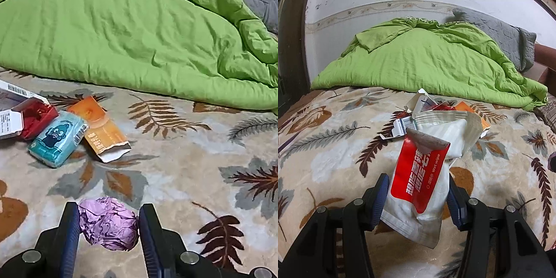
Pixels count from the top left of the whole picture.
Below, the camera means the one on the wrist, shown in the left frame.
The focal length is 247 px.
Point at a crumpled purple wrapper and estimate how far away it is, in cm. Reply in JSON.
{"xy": [110, 228], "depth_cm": 11.7}
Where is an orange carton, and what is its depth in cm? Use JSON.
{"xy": [102, 126], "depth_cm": 34.7}
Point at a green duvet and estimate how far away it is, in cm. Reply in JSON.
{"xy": [112, 29], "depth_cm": 57.9}
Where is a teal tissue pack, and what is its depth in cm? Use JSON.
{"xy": [58, 142], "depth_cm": 31.3}
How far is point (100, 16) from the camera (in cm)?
58.0
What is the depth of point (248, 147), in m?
0.396
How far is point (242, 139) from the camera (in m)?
0.421
